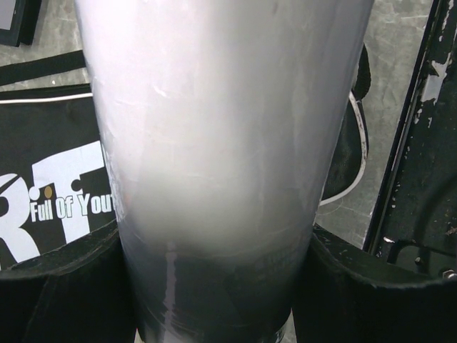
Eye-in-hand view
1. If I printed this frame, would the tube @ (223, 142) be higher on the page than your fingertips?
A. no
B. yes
B
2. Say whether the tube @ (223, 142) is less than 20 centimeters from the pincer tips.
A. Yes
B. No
A
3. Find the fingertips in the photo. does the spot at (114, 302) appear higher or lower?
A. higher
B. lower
B
